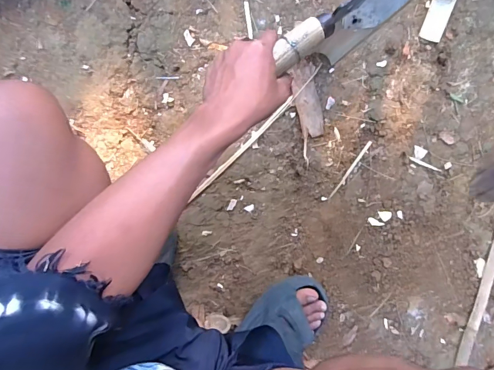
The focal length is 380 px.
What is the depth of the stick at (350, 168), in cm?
66.9
